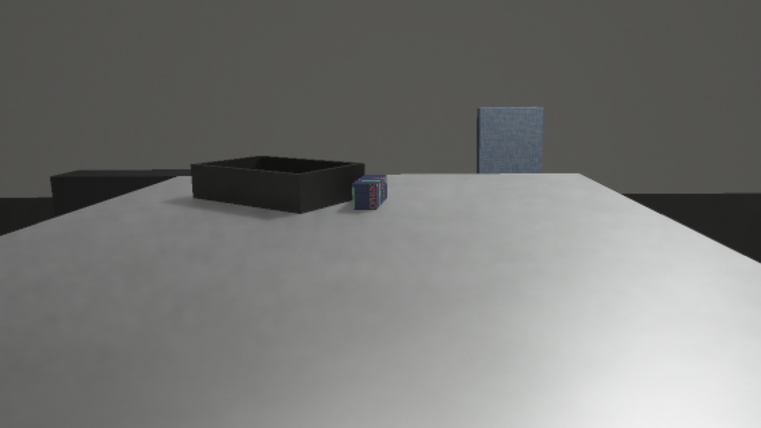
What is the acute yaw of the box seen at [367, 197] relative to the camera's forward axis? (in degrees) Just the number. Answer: 11
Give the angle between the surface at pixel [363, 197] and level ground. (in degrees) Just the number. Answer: 90
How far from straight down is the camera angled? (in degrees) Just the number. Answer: 78
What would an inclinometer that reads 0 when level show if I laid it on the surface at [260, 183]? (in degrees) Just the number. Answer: 90
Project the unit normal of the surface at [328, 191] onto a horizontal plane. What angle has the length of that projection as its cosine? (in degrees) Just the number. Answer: 0
